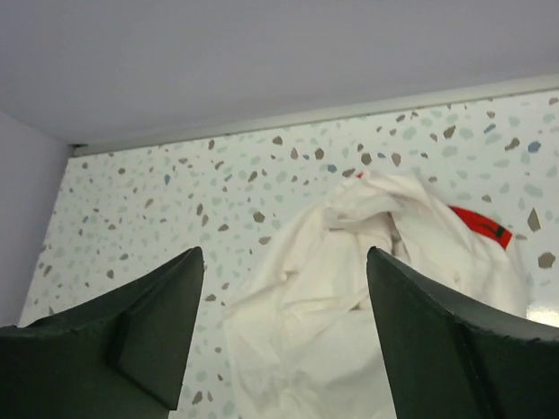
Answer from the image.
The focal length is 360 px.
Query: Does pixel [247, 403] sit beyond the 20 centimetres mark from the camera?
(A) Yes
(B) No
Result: A
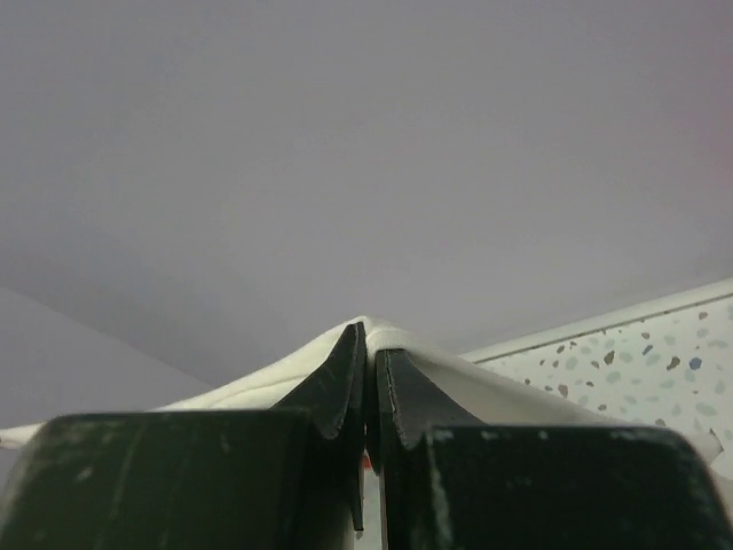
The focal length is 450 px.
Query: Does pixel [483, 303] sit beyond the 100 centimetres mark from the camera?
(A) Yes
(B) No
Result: B
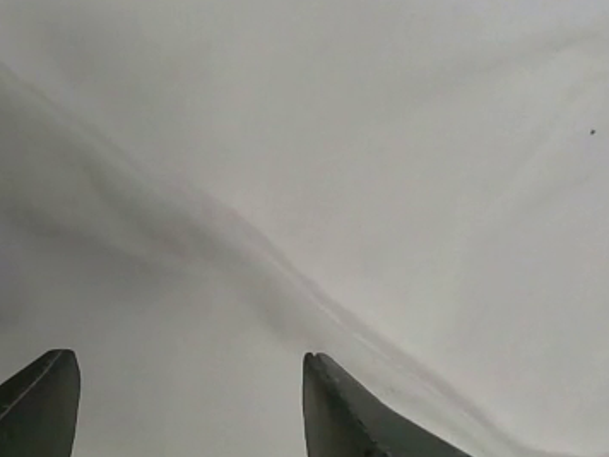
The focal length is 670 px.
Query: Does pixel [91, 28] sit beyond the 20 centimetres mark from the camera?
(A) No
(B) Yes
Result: A
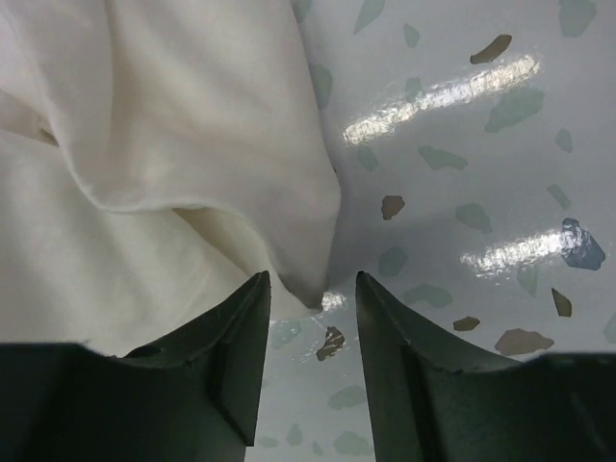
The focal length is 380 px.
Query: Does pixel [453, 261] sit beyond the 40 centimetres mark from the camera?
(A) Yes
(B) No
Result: B
